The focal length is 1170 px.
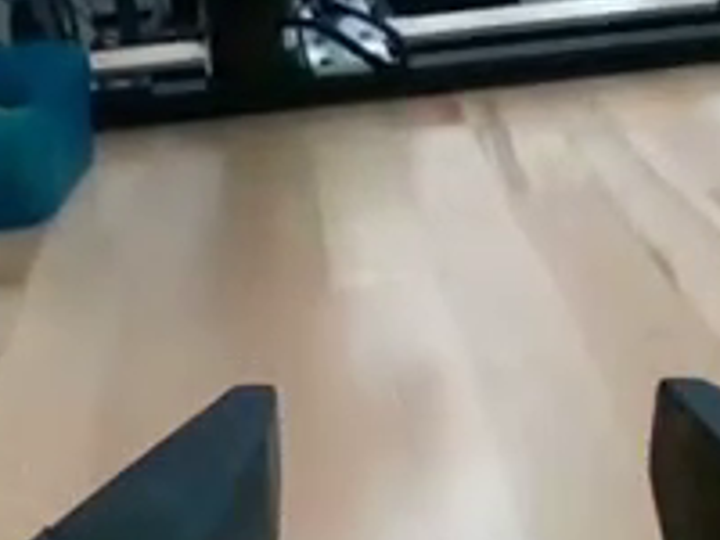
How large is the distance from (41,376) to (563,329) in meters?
0.205

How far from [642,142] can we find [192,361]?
294 millimetres

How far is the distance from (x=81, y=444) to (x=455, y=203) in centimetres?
23.9

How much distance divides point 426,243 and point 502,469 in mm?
175

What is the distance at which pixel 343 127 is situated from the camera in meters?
0.695

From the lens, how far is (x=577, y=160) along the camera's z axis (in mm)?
618

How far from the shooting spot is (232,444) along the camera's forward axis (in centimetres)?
9.0

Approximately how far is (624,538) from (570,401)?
0.074 meters

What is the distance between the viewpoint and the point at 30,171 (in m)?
0.606

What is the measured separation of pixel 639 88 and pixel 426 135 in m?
0.141

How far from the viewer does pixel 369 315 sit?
1.591 ft

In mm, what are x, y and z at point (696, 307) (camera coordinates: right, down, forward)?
(134, 15, 470)

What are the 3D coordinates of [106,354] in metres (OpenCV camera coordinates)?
(-0.102, 0.034, 0.474)

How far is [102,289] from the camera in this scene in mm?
525

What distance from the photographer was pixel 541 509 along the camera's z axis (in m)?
0.366

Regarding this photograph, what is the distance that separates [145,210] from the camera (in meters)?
0.603

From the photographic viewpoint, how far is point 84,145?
66.4 cm

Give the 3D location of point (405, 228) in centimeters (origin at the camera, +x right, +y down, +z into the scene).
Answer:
(2.1, -2.0, 55.9)
